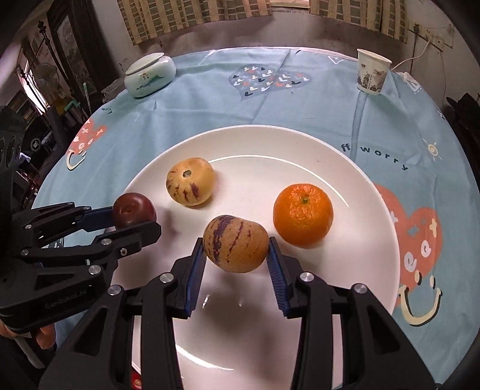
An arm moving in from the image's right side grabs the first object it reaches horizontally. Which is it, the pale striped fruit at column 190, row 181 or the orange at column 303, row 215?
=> the orange
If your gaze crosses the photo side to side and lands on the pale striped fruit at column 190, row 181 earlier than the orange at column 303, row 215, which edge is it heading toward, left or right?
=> right
